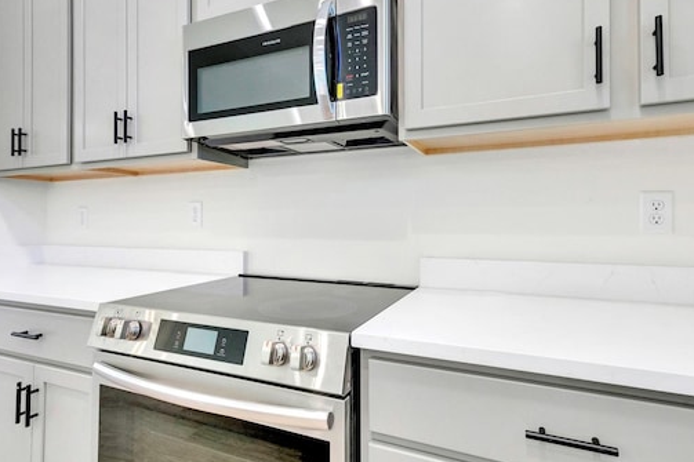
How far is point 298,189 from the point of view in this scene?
1.72 m

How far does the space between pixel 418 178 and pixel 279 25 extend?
69cm

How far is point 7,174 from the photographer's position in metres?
2.01

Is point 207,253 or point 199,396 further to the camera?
point 207,253

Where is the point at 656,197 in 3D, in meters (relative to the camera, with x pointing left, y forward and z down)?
(-0.89, 1.22, -0.10)

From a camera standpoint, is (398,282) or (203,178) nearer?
(398,282)

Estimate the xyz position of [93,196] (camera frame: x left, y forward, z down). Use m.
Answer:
(1.34, 2.23, -0.19)

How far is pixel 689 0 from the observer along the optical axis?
0.91 m

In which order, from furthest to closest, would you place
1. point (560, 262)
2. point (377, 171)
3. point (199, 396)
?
point (377, 171)
point (560, 262)
point (199, 396)

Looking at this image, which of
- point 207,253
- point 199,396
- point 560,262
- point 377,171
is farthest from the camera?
point 207,253

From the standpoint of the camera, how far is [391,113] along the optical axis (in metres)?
1.20

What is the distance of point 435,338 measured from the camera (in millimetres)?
895

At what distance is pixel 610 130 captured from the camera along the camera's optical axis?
46.4 inches

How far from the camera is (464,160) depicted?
4.75ft

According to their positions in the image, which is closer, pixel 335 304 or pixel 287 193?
pixel 335 304

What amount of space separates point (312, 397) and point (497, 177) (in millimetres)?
910

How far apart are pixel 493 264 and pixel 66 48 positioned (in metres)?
1.95

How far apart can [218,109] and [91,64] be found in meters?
0.76

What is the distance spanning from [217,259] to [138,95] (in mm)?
736

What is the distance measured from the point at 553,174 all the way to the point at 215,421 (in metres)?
1.21

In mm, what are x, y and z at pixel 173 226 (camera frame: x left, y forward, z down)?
(825, 2014, -23)

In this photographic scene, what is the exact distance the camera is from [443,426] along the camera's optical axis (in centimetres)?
88

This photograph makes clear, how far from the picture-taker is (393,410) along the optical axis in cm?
93
